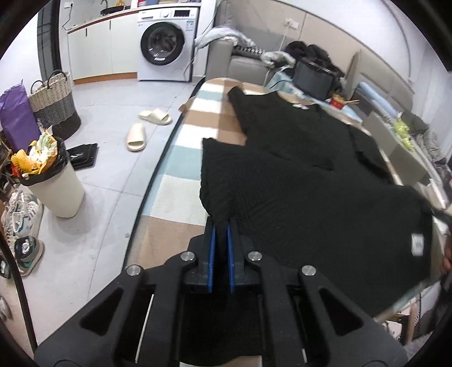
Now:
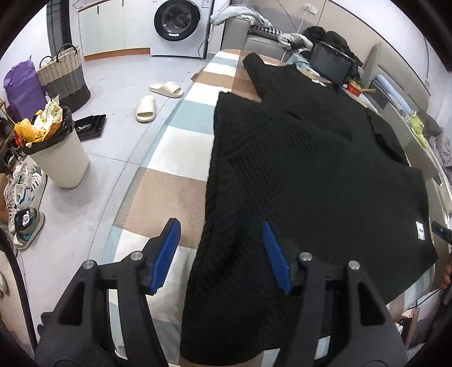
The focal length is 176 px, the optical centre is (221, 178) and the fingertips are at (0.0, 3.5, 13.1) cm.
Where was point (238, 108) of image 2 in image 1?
[223, 154]
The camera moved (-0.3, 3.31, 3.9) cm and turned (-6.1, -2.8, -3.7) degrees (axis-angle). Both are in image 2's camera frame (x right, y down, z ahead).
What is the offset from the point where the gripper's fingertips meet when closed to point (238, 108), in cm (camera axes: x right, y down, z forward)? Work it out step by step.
Same point in image 1: (223, 154)
Lens distortion: too large to triangulate
Depth by eye ≈ 19.5 cm
Right of the camera ≈ 2.1 cm
Down from the camera ≈ -8.3 cm
From the fingertips = (right, down, depth) - fingertips = (2.1, -8.3, 19.5) - (0.0, 3.5, 13.1) = (2.1, -11.8, 6.4) cm
Is that point where the fingertips would close? no
